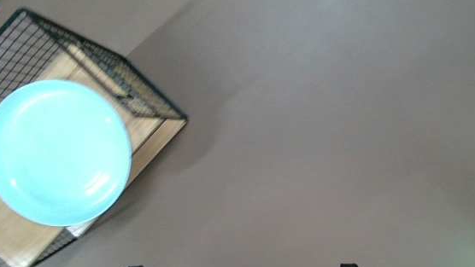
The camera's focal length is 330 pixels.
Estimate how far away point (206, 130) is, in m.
0.583
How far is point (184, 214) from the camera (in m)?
0.599
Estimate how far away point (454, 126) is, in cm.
58.3
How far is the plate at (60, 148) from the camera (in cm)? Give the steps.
Physical span: about 18.3 cm
Edge pixels: (59, 80), (59, 225)
Apparent span = 225 - 80 = 145 px
Depth = focal length * physical span / apparent span = 330 * 18.3 / 145 = 41.6 cm
